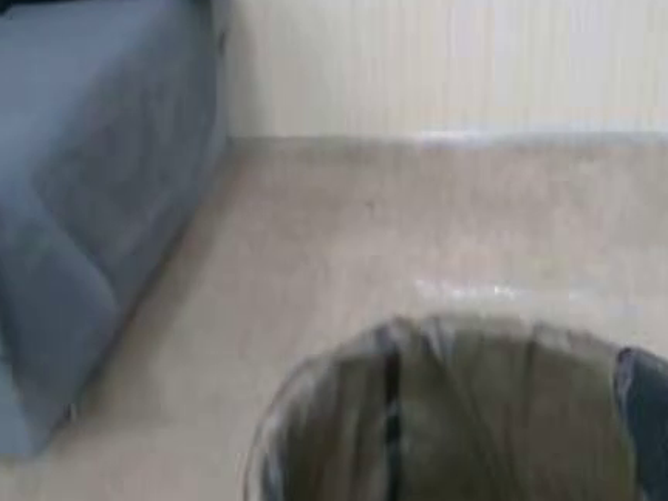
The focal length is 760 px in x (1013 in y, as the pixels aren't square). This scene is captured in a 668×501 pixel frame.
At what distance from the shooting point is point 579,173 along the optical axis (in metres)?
1.277

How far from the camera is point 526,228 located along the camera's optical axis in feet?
3.832

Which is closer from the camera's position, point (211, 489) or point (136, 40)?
point (211, 489)

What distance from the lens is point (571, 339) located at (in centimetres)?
49.1

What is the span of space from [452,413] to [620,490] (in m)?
0.107

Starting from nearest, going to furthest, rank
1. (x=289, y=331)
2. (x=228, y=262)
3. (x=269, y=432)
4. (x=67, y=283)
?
(x=269, y=432) < (x=67, y=283) < (x=289, y=331) < (x=228, y=262)

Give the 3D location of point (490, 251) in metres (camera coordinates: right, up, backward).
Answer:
(0.215, -0.005, -1.124)

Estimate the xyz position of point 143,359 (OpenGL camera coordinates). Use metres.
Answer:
(-0.253, -0.108, -0.983)

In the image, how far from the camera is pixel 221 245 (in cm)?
119.4

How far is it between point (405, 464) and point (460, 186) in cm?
76.9

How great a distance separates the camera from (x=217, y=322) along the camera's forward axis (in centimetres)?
103.4

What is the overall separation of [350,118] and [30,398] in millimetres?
788

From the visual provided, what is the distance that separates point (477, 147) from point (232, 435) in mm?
682

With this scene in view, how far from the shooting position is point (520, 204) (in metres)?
1.216

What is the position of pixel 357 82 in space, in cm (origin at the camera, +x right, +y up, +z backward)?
(3.7, 22.0, -141.5)

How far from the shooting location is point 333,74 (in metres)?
1.417

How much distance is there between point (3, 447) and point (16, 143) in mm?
279

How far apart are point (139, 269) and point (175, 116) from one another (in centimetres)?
19.2

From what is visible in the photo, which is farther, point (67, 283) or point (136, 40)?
point (136, 40)

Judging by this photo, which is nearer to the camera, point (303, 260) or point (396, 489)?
point (396, 489)

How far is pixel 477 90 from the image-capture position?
1.389 metres

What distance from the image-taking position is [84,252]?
2.575ft

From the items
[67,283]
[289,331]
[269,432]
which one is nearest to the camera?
[269,432]
